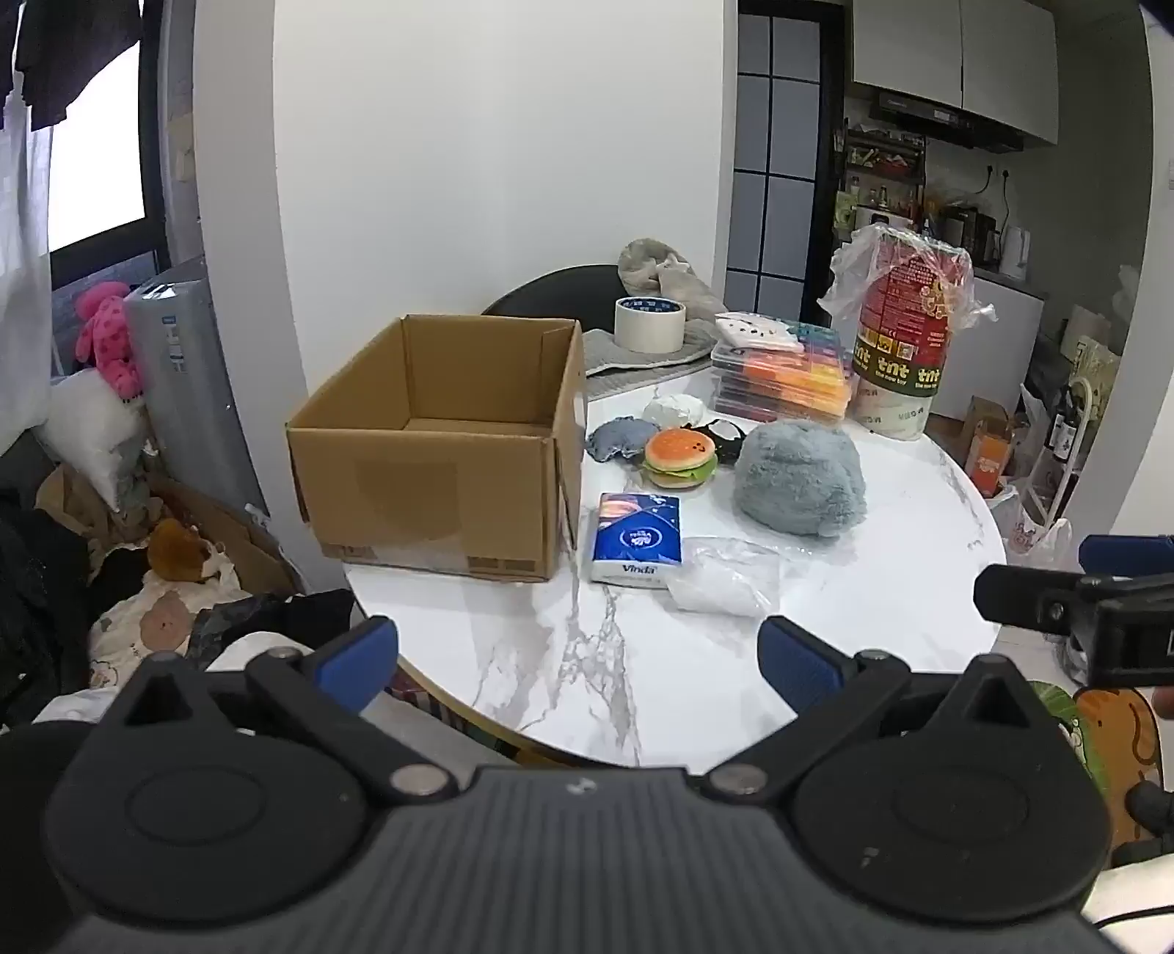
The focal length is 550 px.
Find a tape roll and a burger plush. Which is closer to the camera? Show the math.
Tape roll: at (650, 326), depth ≈ 60.2 cm
Burger plush: at (679, 459), depth ≈ 38.4 cm
Compare the depths: 38.4 < 60.2
Closer: burger plush
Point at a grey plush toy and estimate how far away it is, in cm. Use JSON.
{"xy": [797, 475], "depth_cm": 32.2}
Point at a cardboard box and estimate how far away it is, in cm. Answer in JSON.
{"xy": [438, 455], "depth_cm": 26.8}
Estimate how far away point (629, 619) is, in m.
0.295
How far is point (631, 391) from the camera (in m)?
0.547
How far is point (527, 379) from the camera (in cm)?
44.8
